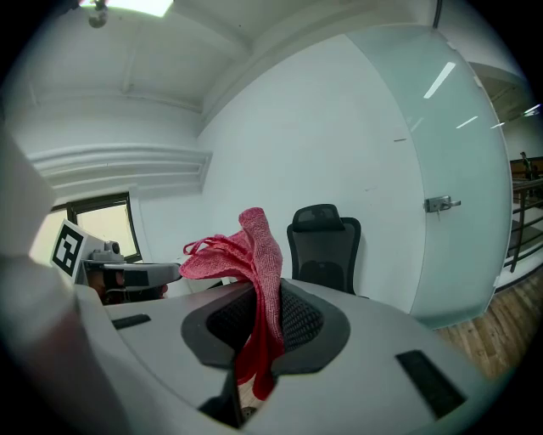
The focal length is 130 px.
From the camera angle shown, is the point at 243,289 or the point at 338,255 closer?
the point at 243,289

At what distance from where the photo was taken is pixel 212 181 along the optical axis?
65.15 inches

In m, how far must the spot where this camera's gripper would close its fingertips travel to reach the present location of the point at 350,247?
0.80

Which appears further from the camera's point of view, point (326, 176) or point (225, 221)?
point (225, 221)

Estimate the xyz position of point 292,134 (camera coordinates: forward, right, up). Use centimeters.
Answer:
(93.6, 16.8, 65.7)

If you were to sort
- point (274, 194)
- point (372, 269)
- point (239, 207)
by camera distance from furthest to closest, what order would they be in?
point (239, 207) → point (274, 194) → point (372, 269)

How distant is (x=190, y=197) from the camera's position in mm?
1766

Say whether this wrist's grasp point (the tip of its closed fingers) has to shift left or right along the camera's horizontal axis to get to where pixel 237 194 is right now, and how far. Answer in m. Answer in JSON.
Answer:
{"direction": "left", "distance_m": 0.369}

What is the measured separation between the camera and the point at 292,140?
3.111ft

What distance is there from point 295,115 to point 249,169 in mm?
664

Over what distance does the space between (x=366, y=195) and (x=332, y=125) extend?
21.65 inches

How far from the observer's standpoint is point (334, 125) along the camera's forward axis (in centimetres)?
74.7

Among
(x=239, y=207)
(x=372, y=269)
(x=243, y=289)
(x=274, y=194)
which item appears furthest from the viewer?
(x=239, y=207)

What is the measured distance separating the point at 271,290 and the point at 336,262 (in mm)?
831

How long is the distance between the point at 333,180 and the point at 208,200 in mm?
1673

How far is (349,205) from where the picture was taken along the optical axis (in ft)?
2.63

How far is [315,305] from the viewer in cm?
6.3

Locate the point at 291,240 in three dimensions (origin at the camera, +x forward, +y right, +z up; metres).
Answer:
(0.990, 0.156, -0.201)

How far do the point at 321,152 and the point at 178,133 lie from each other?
6.962 feet

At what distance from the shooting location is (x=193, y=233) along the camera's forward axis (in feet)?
5.69

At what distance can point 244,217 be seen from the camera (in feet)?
0.33

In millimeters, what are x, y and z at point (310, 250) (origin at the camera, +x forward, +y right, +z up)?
(884, 283, -251)

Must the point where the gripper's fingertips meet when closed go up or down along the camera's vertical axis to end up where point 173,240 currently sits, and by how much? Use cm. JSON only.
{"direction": "down", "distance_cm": 30.4}

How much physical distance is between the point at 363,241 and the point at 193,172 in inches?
90.40

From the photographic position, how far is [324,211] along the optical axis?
79.1 centimetres

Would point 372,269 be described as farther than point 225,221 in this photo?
No

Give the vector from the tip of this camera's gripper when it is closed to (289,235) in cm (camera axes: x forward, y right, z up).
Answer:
(89.8, 15.1, -10.9)
